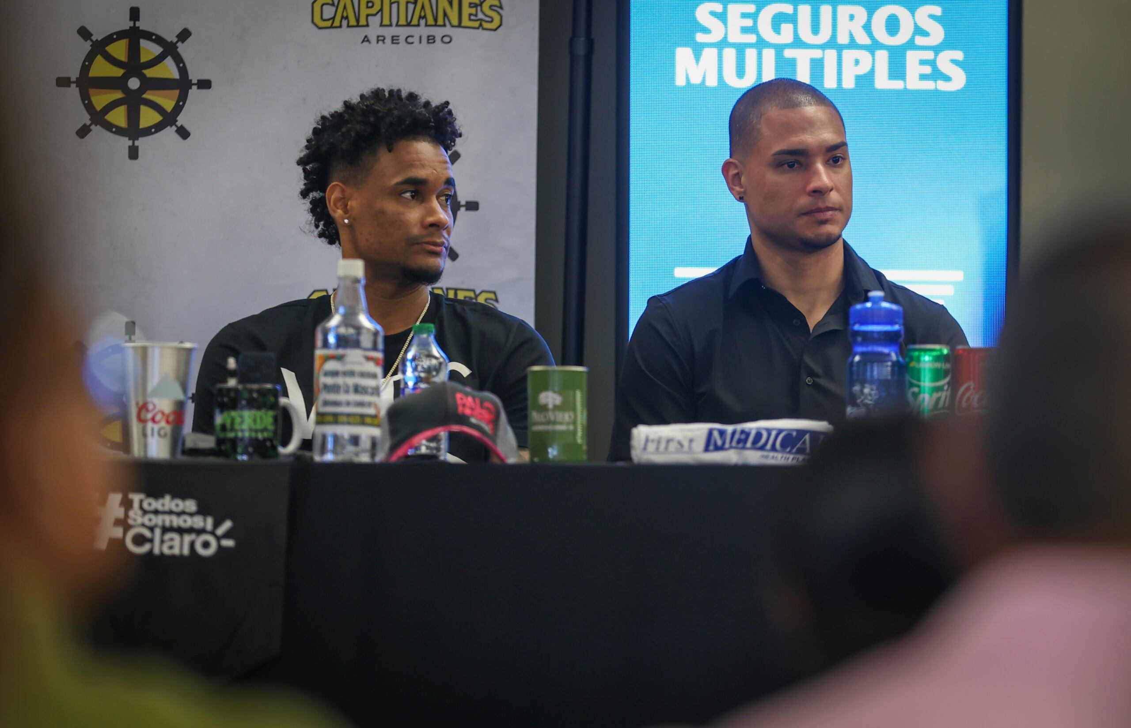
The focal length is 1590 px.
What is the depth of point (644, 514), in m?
2.249
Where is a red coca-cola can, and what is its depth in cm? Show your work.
Pixel: (970, 380)
Edge pixels: (969, 414), (973, 346)
Apparent size = √((973 - 969)² + (414 - 346)²) = 68 px
Physical size ≈ 10.2 cm
Distance from the camera = focal length × physical size / apparent size = 1590 × 10.2 / 68 = 238.5 cm
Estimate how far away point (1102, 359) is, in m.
1.378
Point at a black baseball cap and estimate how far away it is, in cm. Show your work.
Pixel: (447, 418)
Edge pixels: (381, 420), (509, 423)
Apparent size = √((509 - 381)² + (423 - 420)²) = 128 px
Physical size ≈ 19.1 cm
Distance from the camera = focal length × physical size / apparent size = 1590 × 19.1 / 128 = 237.3 cm
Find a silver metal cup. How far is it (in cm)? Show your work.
Pixel: (156, 397)
Edge pixels: (152, 457), (160, 343)
Apparent size = √((160 - 152)² + (457 - 343)²) = 114 px
Physical size ≈ 17.5 cm
Distance from the camera = focal length × physical size / apparent size = 1590 × 17.5 / 114 = 244.1 cm
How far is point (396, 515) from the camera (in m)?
2.256
